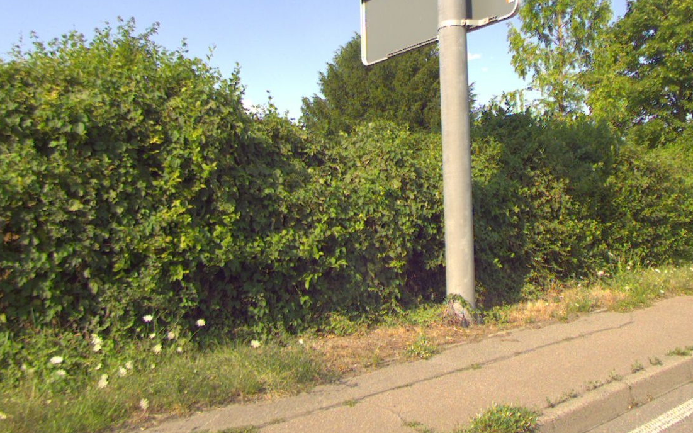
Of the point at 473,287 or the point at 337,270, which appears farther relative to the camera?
the point at 473,287

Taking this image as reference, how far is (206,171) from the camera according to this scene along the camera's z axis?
500cm

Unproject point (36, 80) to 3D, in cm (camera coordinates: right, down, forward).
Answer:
(-243, -103, 488)

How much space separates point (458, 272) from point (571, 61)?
13.0m

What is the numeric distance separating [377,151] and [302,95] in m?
13.5

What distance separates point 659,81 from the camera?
70.5 ft

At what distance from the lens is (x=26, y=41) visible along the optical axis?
5295mm

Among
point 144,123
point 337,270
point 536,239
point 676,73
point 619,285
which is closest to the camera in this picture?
point 144,123

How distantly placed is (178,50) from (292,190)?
2.09 meters

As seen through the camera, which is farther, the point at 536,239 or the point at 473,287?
the point at 536,239

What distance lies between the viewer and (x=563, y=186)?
27.0 ft

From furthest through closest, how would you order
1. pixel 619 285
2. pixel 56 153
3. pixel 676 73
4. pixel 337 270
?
1. pixel 676 73
2. pixel 619 285
3. pixel 337 270
4. pixel 56 153

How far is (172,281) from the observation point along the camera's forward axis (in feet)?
17.0

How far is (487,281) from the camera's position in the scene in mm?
7623

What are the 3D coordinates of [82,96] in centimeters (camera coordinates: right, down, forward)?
(-208, -91, 490)

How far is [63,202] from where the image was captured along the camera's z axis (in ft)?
14.8

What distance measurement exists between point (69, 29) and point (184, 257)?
7.40ft

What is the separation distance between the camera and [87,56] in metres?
4.90

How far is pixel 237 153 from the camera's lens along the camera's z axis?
566cm

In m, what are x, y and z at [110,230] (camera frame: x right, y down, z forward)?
(-1.85, 0.10, 4.93)

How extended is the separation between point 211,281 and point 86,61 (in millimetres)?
2112

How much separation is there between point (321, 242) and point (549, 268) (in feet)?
13.2

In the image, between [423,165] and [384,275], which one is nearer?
[384,275]
